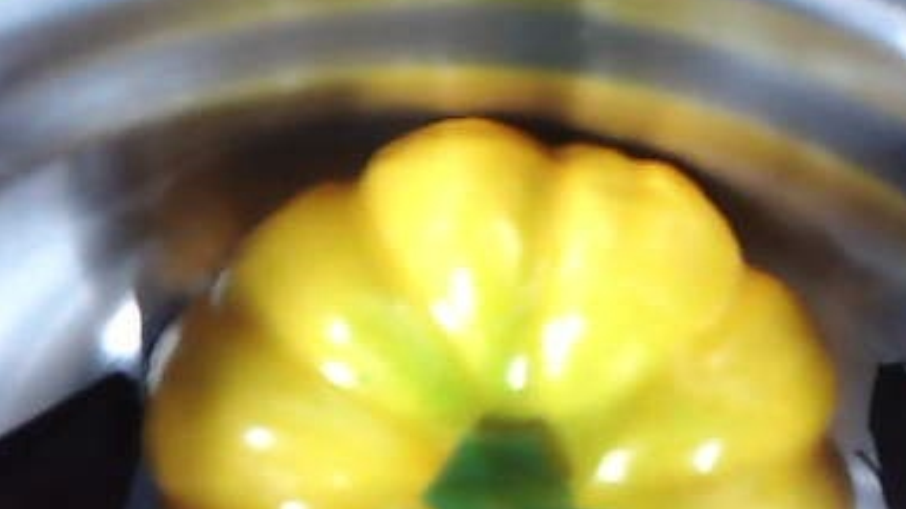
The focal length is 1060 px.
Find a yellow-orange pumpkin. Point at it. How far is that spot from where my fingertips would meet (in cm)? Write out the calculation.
Where the fingertips would meet: pixel (512, 406), depth ≈ 12.3 cm
Yellow-orange pumpkin: pixel (497, 415), depth ≈ 10.1 cm
Ahead = object depth - fingertip depth = 10.1 - 12.3 = -2.2 cm
Right of the fingertips ≈ -0.2 cm
Down from the fingertips ≈ -0.4 cm
Total distance = √(ahead² + right² + down²) = √((-2.2)² + (-0.2)² + (-0.4)²) = 2.2 cm
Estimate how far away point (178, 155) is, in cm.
11.6
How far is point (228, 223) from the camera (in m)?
0.123
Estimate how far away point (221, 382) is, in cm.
10.2
